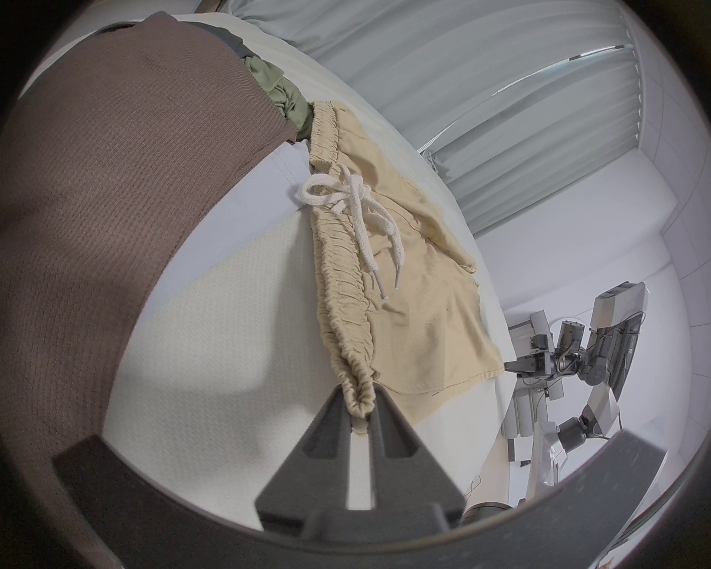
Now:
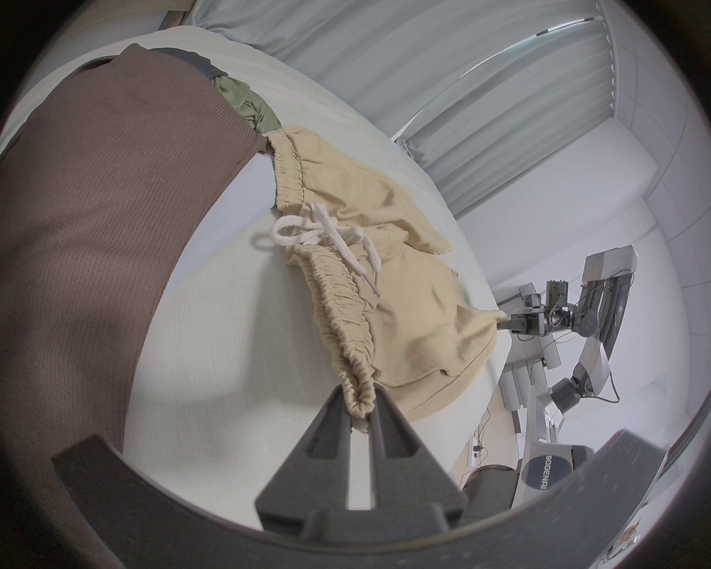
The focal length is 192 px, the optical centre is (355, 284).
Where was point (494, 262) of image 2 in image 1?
[507, 285]
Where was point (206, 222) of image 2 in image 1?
[209, 221]
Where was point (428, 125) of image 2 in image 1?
[455, 141]
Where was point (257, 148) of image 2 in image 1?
[286, 136]
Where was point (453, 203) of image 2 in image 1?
[472, 222]
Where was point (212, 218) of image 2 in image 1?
[218, 217]
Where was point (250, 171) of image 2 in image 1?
[274, 161]
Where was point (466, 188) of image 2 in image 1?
[486, 208]
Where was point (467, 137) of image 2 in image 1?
[493, 157]
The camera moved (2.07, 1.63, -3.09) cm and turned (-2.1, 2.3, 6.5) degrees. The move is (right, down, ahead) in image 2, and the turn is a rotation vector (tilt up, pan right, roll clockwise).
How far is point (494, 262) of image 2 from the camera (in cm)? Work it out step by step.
Same point in image 1: (507, 285)
Lens distortion: too large to triangulate
Estimated depth ≈ 185.4 cm
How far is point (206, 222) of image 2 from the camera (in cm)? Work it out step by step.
Same point in image 1: (209, 221)
Lens distortion: too large to triangulate
Estimated depth ≈ 10.9 cm
